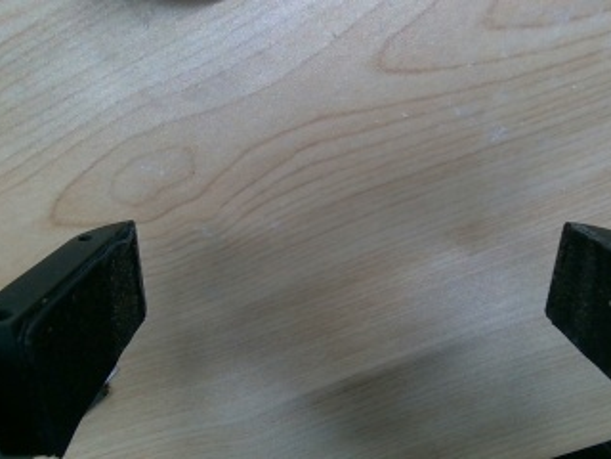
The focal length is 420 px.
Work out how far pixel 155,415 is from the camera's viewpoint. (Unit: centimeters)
approximately 13.1 centimeters
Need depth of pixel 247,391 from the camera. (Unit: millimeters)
approximately 127 millimeters
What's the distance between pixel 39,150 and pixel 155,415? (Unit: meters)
approximately 0.087 meters
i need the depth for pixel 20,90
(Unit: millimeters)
approximately 108 millimeters
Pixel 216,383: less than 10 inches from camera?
yes
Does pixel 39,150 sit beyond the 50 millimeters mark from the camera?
yes
